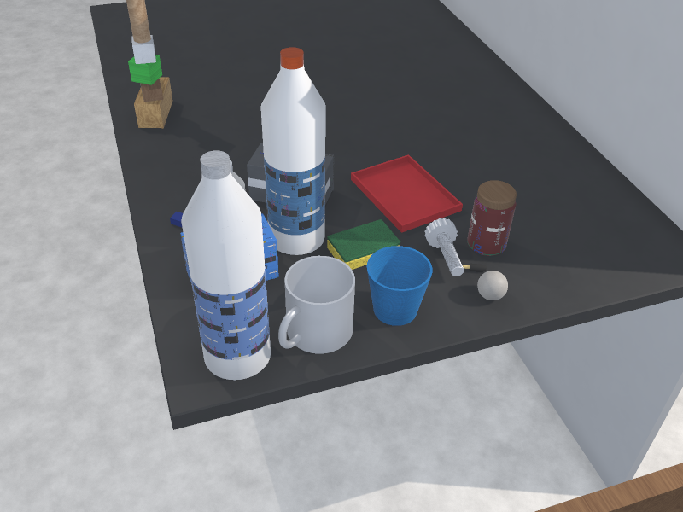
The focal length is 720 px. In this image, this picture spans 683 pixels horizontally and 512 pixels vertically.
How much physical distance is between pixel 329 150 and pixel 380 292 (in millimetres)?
440

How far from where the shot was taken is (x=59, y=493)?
1501 millimetres

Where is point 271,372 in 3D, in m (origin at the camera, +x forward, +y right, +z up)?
(0.935, -0.091, -0.151)

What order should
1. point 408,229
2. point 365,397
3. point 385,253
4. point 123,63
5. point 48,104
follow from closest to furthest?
point 385,253, point 408,229, point 123,63, point 365,397, point 48,104

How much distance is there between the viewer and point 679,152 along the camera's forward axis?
113.9 cm

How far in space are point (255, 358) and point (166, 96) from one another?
67.9 cm

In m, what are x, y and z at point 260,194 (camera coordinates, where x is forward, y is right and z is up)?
(1.188, -0.133, 0.100)

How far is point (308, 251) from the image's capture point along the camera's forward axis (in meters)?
1.105

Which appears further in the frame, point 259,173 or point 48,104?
point 48,104

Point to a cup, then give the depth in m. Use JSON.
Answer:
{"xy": [399, 276], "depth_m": 1.024}

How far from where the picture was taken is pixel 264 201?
47.10 inches

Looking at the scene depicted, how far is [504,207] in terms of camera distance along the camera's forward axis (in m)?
1.045

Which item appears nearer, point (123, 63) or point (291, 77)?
point (291, 77)

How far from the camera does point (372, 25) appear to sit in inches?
67.29

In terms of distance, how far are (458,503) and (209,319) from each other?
87.9 centimetres

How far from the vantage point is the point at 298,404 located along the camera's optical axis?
5.508 ft

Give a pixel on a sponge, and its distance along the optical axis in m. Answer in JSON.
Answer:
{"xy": [361, 242], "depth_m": 1.089}

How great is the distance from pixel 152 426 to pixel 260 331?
2.807 feet

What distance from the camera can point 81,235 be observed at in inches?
82.96

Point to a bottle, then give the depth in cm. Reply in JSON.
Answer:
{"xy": [294, 157], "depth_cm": 98.3}
